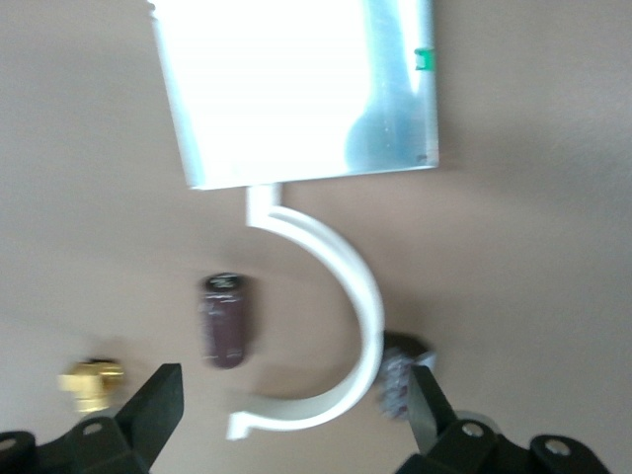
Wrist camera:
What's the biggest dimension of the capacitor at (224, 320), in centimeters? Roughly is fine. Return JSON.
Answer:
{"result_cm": 7}
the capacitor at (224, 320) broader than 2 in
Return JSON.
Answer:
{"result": false}
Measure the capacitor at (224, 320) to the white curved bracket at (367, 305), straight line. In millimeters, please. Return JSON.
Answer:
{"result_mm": 97}
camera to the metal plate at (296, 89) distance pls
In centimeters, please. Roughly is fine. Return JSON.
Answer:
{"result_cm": 18}
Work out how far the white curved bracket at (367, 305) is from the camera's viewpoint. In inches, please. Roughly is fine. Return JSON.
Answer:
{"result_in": 9}
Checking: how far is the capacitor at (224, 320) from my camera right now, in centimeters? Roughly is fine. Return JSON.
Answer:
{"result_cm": 26}
